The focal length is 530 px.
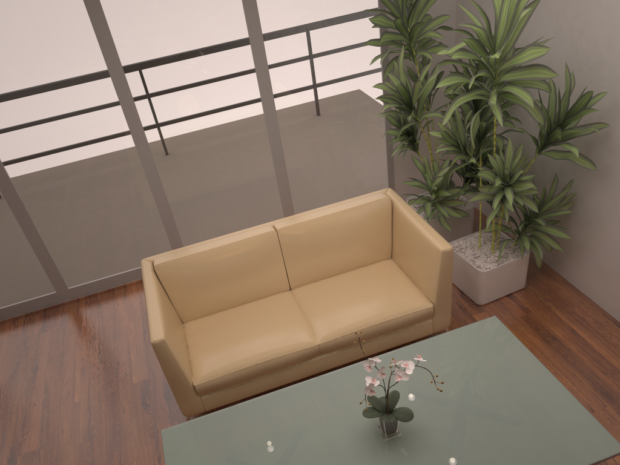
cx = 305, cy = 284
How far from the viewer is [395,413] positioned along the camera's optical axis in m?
2.31

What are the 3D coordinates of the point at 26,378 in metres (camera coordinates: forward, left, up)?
(3.90, 2.04, -0.69)

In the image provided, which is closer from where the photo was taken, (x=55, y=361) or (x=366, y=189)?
(x=55, y=361)

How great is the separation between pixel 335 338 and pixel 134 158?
216 cm

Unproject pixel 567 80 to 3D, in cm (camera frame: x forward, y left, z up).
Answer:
(284, -139, 108)

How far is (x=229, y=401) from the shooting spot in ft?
10.5

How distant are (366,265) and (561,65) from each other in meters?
1.74

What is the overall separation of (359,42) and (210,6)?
45.8 inches

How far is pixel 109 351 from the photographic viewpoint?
13.2 ft

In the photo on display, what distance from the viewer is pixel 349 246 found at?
359 centimetres

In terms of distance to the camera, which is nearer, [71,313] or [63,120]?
[63,120]

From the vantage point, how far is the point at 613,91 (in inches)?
119

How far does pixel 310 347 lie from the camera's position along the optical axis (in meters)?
3.18

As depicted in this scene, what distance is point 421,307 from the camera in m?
3.30

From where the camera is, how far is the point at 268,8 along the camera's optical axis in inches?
150

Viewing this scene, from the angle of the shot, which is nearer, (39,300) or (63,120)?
(63,120)

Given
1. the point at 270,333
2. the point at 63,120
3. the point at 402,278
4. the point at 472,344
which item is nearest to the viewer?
the point at 472,344

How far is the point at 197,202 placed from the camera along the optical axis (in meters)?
4.45

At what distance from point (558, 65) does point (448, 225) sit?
1276 mm

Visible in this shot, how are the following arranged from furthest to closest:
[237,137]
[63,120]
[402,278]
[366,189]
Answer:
[366,189] > [237,137] > [63,120] > [402,278]

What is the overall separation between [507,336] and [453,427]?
0.67 metres

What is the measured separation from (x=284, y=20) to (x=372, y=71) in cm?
83

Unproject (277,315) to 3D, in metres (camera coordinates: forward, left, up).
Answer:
(3.42, 0.19, -0.20)
